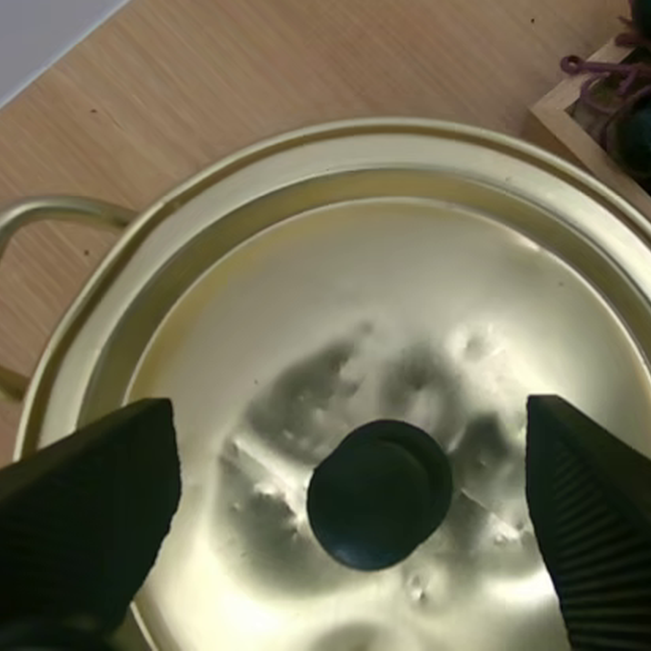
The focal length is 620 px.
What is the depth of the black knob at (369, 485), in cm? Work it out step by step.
True size ≈ 2.4 cm
Opposite edges: (333, 449), (424, 540)
Size in pixels = √((424 - 333)² + (540 - 449)²) = 129 px
Depth = focal length · true size / size in pixels = 620 · 2.4 / 129 = 11.5 cm
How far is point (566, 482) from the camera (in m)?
0.093
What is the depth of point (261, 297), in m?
0.152
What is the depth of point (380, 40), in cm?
23.7
